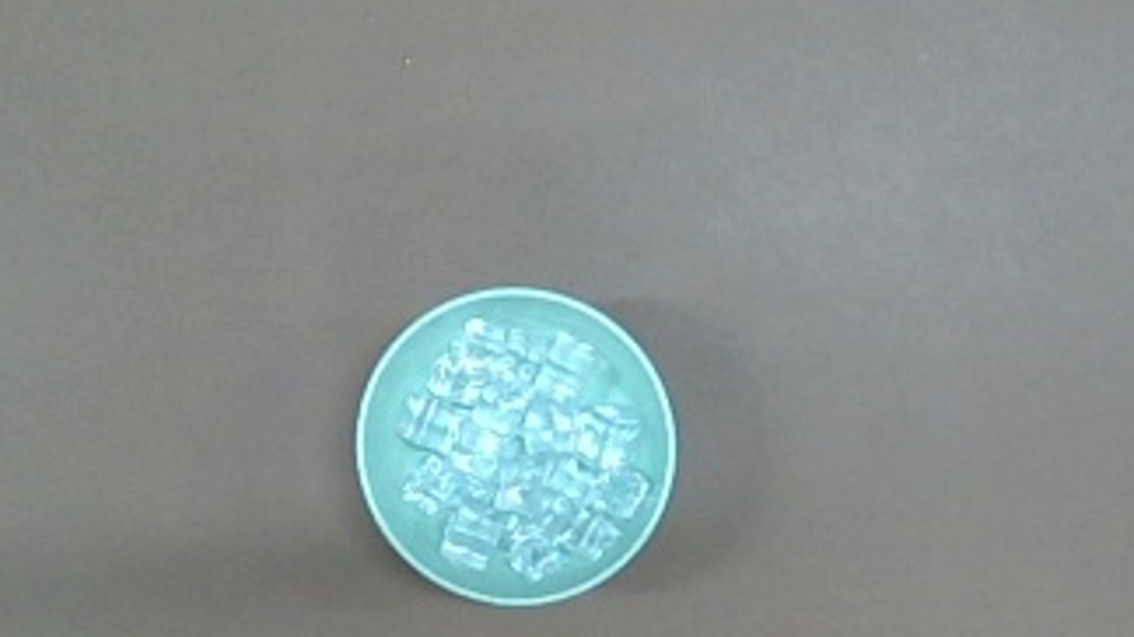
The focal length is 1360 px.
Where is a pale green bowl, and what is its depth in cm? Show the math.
Location: (628, 383)
Edges: (355, 446), (673, 446)
Apparent span = 673 - 355 = 318 px
Real span ≈ 13.6 cm
Distance = focal length · real span / apparent span = 1360 · 13.6 / 318 = 58.2 cm
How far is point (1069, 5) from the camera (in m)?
0.608
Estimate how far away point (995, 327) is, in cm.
62.6
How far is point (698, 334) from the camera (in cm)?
62.2
